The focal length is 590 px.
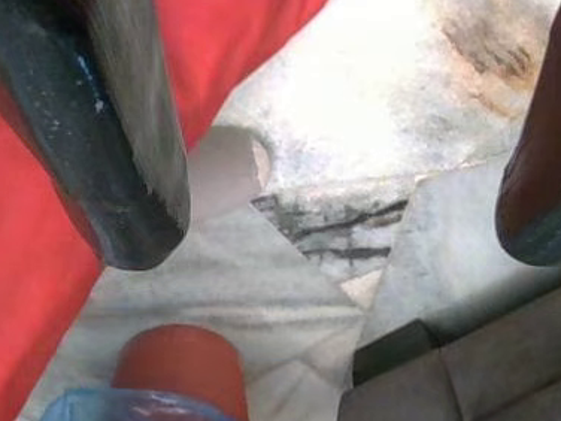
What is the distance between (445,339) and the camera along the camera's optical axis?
91.7cm

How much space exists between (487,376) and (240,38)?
516 mm

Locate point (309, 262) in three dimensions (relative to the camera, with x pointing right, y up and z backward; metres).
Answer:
(0.041, -0.073, -0.820)

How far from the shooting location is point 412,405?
0.769 metres

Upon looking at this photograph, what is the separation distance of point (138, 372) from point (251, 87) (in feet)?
1.331

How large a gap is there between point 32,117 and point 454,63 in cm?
65.7

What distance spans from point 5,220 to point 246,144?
13.91 inches

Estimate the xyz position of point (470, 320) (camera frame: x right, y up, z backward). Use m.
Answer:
(0.299, -0.173, -0.907)

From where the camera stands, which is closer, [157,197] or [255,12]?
[157,197]

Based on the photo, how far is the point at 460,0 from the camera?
0.621 metres

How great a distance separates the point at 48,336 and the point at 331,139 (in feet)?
1.369

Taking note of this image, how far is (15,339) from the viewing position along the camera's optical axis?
1.227 ft

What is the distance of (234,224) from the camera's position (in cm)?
77.6

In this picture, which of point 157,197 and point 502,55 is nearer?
point 157,197

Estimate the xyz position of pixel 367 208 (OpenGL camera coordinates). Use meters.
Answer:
(0.115, 0.002, -0.772)

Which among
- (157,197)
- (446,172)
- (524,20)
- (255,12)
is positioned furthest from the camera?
(446,172)

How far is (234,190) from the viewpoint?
690mm

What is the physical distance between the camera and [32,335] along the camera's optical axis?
383 millimetres

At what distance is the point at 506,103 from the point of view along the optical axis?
69.0cm

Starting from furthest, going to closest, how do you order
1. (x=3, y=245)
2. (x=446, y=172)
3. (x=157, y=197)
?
(x=446, y=172) → (x=3, y=245) → (x=157, y=197)

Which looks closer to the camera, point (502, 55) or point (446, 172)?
point (502, 55)

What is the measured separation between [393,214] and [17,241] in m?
0.513

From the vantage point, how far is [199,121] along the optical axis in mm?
501
